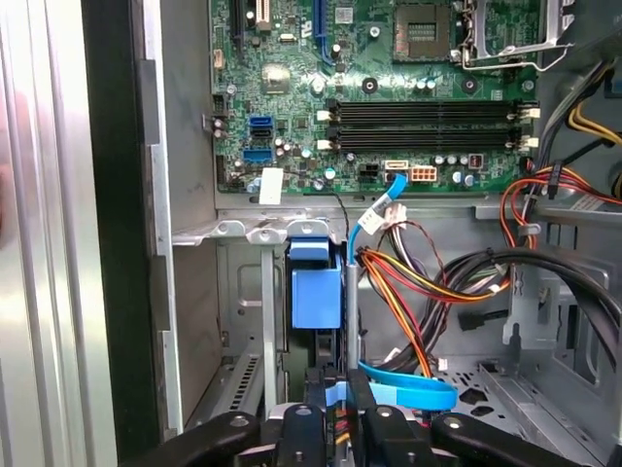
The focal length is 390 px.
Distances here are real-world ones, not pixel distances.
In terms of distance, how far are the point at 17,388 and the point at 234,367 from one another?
0.211m

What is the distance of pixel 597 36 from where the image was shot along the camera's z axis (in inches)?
9.40

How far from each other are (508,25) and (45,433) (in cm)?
52.7

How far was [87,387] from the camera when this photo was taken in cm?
34.9

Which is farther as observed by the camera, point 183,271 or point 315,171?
point 315,171

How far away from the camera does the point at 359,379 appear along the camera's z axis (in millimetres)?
145

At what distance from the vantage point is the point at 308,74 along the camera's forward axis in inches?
11.53

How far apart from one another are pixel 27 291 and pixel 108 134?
27.3cm

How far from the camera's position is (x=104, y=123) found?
14.5 centimetres

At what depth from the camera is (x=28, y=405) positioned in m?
0.350

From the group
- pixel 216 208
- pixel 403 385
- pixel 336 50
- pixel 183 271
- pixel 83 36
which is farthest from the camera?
pixel 216 208

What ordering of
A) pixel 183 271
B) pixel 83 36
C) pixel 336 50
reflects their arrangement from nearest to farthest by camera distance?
pixel 83 36 < pixel 183 271 < pixel 336 50

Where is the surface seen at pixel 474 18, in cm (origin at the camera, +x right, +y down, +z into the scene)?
(12.0, -16.1, 27.9)

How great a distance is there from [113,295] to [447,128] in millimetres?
253

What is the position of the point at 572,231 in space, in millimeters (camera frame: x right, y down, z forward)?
(176, -5, 256)

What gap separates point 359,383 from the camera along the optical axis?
0.140m

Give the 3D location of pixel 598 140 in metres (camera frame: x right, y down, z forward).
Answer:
(0.227, -0.078, 0.300)

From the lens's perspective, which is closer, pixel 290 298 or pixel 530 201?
pixel 290 298

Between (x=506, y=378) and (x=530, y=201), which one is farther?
(x=506, y=378)

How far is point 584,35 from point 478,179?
0.365 feet

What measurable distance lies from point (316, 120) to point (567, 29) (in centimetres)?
18.2

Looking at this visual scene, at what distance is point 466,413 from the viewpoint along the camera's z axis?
0.880ft

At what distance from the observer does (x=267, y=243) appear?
0.166 meters
